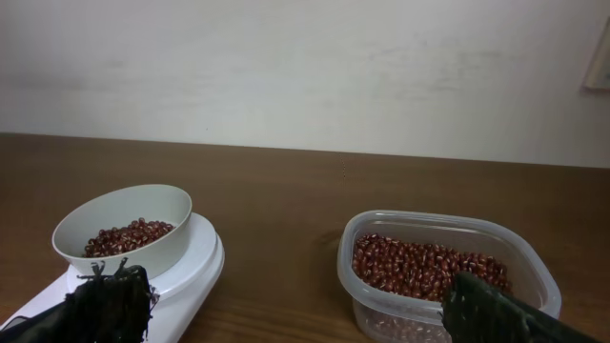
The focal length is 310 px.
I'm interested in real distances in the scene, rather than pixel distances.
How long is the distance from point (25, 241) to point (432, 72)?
2.160 feet

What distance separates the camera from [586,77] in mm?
487

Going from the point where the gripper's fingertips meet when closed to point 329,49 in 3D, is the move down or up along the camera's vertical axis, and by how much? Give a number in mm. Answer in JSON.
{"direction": "up", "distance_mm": 253}

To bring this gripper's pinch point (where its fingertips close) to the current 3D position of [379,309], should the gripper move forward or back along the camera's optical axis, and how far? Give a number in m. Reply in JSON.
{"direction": "forward", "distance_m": 0.127}

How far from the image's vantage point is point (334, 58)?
21.96 inches

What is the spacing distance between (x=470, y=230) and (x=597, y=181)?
39.0 centimetres

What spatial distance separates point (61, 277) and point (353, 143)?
0.494 meters

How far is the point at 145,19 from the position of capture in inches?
23.53

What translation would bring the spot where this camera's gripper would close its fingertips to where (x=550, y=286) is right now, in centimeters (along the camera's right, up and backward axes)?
(18.2, -5.0, -13.0)

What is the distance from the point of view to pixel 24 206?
0.480 m

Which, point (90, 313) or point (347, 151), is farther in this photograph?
point (347, 151)

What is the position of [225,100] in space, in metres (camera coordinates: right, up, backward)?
(-0.159, 0.146, -0.639)

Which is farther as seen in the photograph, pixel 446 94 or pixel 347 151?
pixel 347 151

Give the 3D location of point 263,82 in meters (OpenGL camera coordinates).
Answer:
(-0.076, 0.173, -0.606)

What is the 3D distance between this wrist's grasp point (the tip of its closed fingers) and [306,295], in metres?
0.238

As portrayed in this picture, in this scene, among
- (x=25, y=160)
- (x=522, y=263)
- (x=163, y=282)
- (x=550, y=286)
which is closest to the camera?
(x=550, y=286)

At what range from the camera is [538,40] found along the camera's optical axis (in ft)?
1.575

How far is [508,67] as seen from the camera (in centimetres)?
50.5

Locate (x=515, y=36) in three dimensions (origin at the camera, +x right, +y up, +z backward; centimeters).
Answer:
(33.7, 21.2, -48.4)

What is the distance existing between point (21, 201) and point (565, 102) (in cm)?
90.7

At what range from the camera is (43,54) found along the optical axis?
2.234ft

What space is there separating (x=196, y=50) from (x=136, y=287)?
60.5 centimetres

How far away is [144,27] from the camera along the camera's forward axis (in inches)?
23.80

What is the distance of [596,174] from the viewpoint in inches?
20.67

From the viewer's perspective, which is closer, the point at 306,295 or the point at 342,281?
the point at 342,281

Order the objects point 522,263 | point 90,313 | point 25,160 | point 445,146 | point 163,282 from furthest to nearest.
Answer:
point 25,160 > point 445,146 > point 163,282 > point 522,263 > point 90,313

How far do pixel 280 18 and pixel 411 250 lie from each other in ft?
1.476
